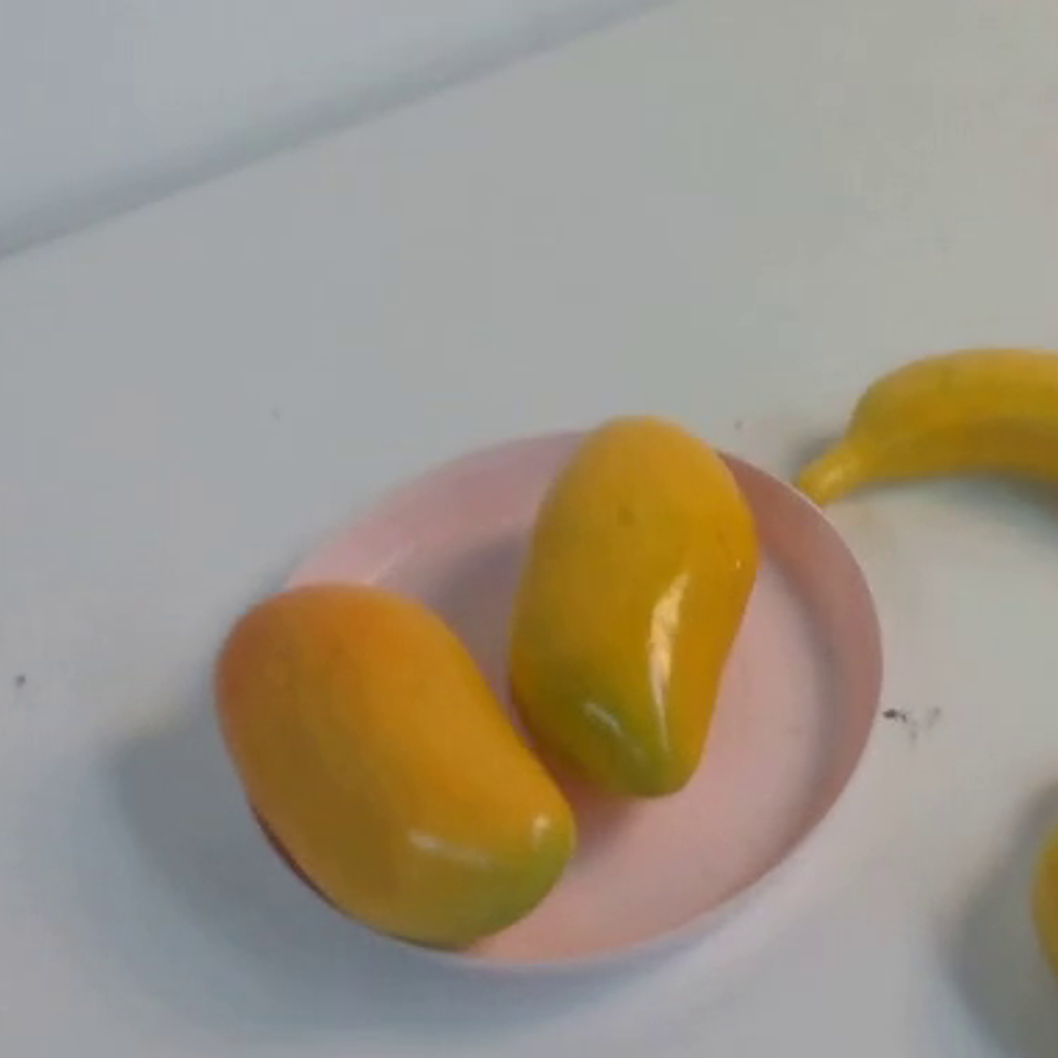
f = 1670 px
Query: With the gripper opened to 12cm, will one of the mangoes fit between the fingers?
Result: Yep.
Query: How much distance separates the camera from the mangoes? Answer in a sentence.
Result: It's about 40.8cm away.
